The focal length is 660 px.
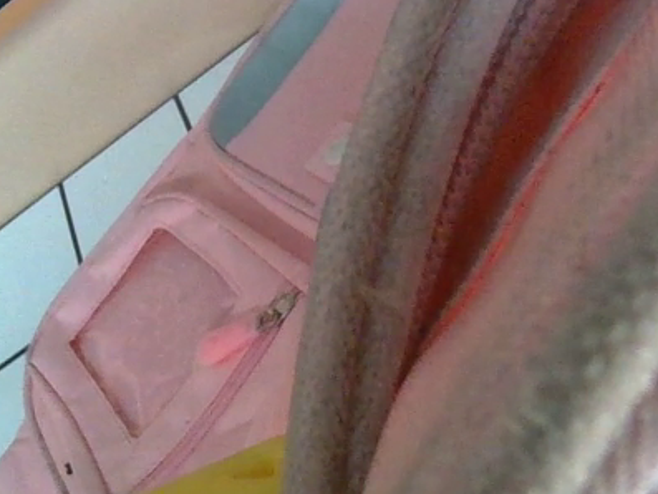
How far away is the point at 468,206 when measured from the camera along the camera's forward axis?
0.071 meters

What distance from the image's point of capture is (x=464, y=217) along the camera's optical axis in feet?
0.231

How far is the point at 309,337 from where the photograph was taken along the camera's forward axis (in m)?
0.068

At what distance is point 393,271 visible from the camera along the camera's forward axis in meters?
0.067

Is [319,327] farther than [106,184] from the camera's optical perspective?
No

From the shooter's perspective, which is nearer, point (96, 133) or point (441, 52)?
point (441, 52)

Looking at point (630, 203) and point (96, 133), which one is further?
point (96, 133)

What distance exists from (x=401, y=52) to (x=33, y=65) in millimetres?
348

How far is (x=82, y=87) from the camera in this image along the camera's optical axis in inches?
15.08

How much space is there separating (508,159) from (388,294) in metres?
0.021

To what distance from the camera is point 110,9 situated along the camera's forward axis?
0.352 m

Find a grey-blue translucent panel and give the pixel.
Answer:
(290, 47)

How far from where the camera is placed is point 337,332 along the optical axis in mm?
66

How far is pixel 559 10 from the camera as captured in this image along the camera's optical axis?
0.241 feet

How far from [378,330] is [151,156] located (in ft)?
1.191

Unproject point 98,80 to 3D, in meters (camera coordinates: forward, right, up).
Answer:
(0.385, -0.137, 0.099)

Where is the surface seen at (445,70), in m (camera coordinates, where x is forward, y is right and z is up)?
(0.069, 0.012, 0.019)

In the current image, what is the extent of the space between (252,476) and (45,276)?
37.1cm
